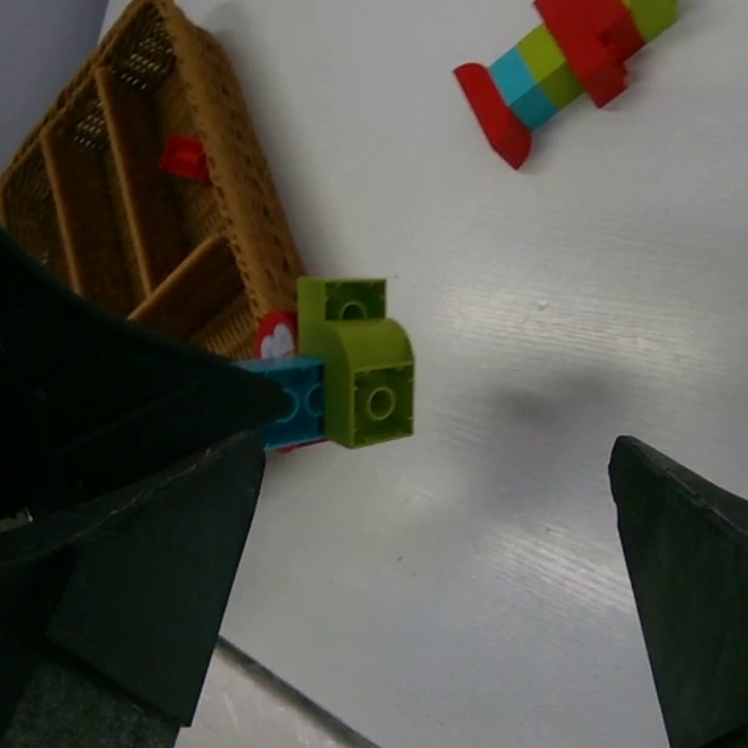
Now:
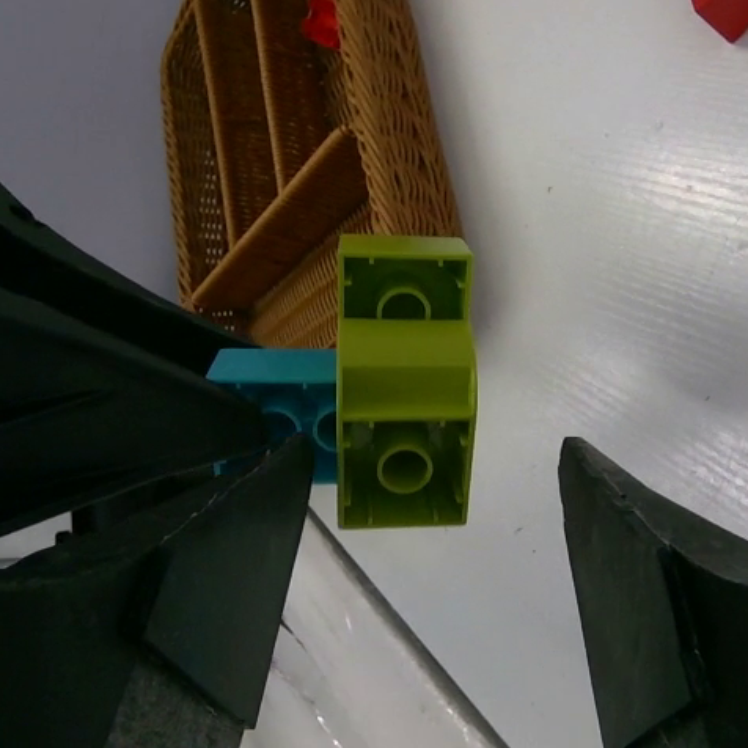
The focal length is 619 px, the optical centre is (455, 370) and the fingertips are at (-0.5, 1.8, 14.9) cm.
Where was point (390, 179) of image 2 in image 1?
[263, 273]
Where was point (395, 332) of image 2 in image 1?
[357, 324]
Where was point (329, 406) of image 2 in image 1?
[315, 383]
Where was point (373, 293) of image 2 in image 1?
[338, 304]
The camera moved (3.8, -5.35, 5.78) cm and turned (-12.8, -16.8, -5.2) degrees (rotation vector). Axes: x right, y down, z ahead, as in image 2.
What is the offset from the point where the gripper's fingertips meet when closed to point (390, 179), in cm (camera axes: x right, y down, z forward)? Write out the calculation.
Match in image 1: (263, 273)
Lens distortion: small
Without the rotation = (263, 273) rotated by (12.8, 16.8, 5.2) degrees = (461, 121)
Shift in x = 461 - 390 = 71 px
Pixels from centre = 461 - 455 = 6 px
Depth = (focal length * move right - pixels from centre * move ahead) / shift = (619 * 3.8 - 6 * 5.78) / 71 = (2352.2 - 34.68) / 71 = 2317.52 / 71 = 32.6 cm
Right of the camera = (x - centre x) * depth / focal length = (390 - 455) * 32.6 / 619 = -3.4 cm
Down from the camera = (y - centre y) * depth / focal length = (179 - 370) * 32.6 / 619 = -10.1 cm
From the fingertips = (right, down, depth) - fingertips = (-3.4, -10.1, 32.6) - (-0.5, 1.8, 14.9) = (-2.9, -11.9, 17.7) cm
Would the fingertips close on that exact spot? no
